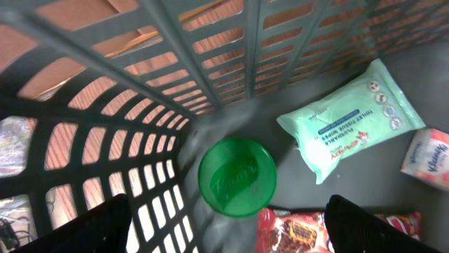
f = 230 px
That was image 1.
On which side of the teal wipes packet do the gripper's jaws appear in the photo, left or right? left
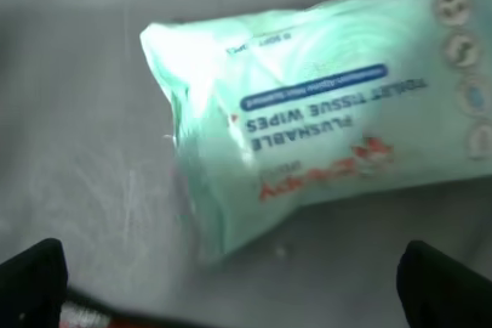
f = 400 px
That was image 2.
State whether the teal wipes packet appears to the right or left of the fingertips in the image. right
